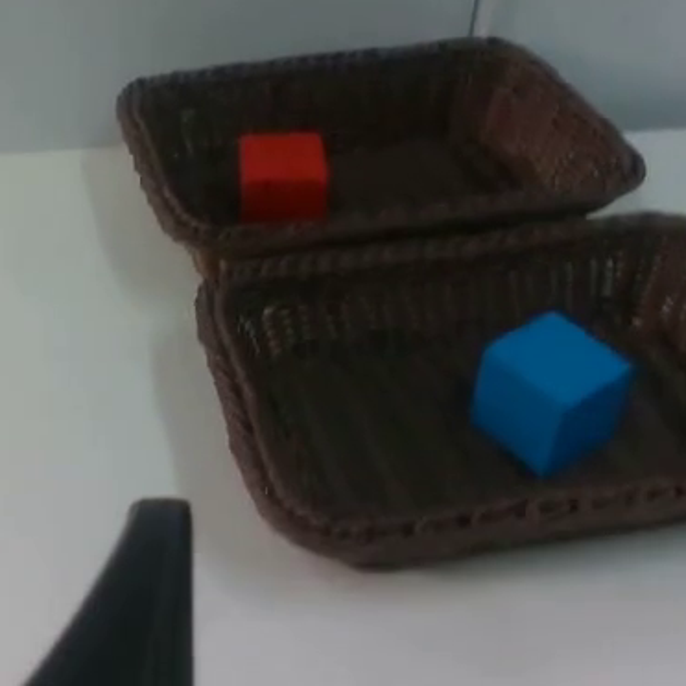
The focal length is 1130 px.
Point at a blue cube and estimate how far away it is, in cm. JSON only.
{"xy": [550, 386], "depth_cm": 52.6}
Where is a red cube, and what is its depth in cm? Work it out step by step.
Position in the image: (284, 165)
Edge pixels: (240, 177), (327, 177)
Size in the image = 327 − 240 = 87 px
Physical size ≈ 5.1 cm
Distance from the camera = focal length × physical size ÷ size in the image = 1130 × 5.1 ÷ 87 = 66.2 cm
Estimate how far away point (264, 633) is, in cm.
49.5
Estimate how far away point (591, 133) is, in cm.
70.4
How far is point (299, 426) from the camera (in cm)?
57.3
